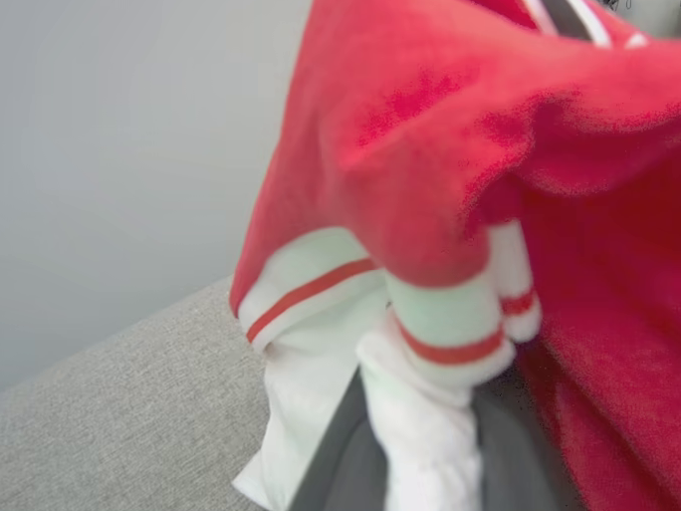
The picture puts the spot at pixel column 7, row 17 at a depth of 15.1 inches.
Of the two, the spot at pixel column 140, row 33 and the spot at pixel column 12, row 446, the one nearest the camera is the spot at pixel column 12, row 446.
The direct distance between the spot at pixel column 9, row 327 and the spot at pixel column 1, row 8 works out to 10.8 inches.
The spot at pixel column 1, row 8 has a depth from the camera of 14.9 inches.
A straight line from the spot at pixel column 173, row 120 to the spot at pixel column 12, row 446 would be 12.3 inches long.
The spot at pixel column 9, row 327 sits 19.3 inches from the camera.
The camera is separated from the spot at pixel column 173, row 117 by 18.7 inches.
